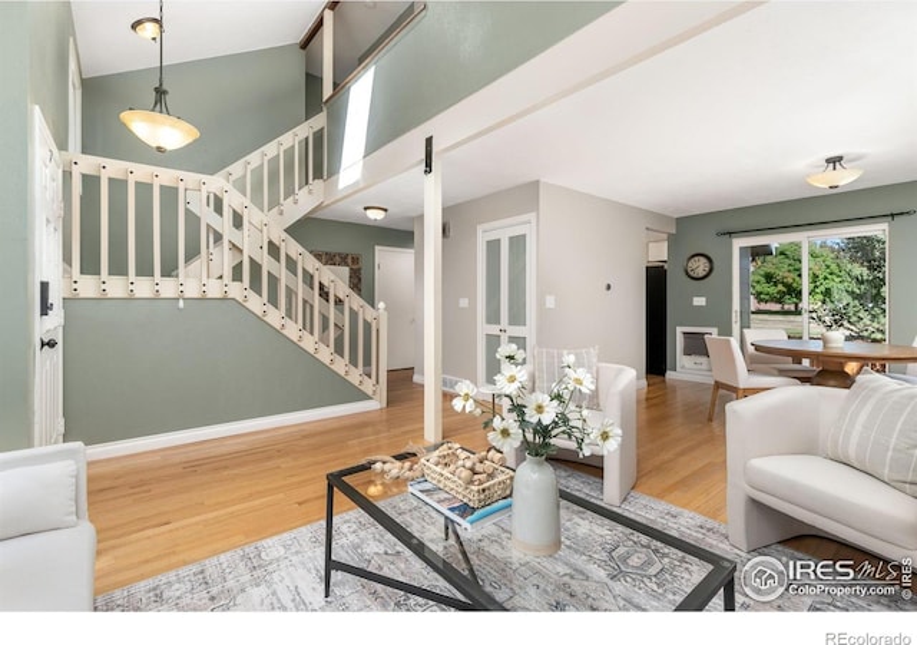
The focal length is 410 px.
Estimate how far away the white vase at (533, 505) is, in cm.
121.6
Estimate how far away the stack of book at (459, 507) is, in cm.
134.2
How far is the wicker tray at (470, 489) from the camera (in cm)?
138.8
